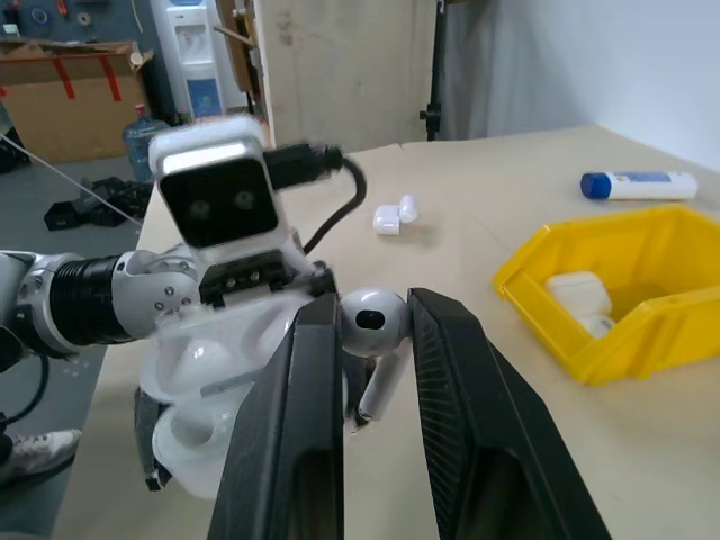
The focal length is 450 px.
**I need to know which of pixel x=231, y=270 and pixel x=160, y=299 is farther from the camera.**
pixel x=160, y=299

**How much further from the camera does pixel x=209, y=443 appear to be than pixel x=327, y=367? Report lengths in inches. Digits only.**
1.8

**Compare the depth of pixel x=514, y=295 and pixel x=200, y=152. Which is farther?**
pixel x=514, y=295

